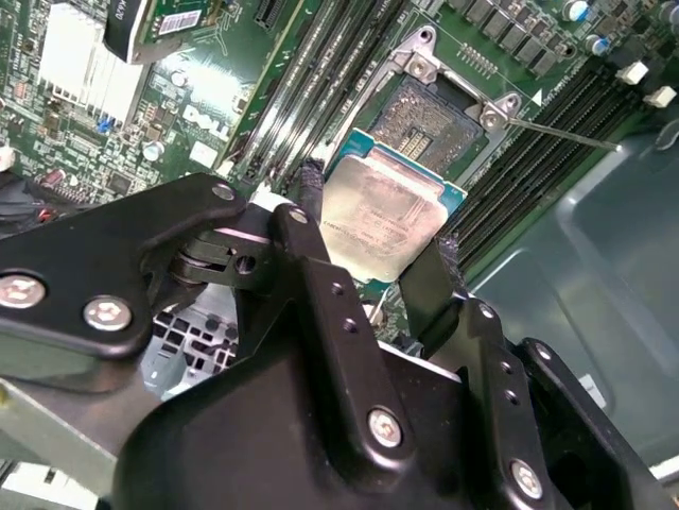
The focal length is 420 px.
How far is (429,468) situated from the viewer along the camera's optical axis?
6.8 cm

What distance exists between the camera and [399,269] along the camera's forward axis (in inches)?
6.18

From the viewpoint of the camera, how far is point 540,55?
0.197 m

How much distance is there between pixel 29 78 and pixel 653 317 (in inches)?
12.37

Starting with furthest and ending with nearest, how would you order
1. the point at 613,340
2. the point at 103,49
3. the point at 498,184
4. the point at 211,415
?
the point at 498,184 → the point at 103,49 → the point at 613,340 → the point at 211,415

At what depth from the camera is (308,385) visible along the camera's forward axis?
70 millimetres

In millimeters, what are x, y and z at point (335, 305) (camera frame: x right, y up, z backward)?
(0, -10, -80)

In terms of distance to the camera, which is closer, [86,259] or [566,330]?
[86,259]

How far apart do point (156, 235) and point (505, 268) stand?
0.227 metres

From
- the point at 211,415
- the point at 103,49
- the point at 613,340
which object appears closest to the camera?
the point at 211,415

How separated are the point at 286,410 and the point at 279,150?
0.608 ft

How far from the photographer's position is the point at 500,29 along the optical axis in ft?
0.628

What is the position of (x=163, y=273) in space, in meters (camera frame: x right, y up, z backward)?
(-0.038, -0.004, -0.091)

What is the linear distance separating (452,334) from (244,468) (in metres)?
0.077

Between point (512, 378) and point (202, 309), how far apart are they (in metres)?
0.277

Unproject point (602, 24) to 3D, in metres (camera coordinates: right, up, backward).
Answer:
(0.121, 0.104, -0.190)

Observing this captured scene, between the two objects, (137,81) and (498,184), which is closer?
(137,81)

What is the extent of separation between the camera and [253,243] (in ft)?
0.332

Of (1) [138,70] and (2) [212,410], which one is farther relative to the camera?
(1) [138,70]

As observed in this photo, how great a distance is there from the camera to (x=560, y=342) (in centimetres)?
19.9

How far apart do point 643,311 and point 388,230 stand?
0.380 ft

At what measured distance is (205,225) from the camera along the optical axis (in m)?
0.094

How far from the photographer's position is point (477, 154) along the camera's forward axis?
0.229 metres
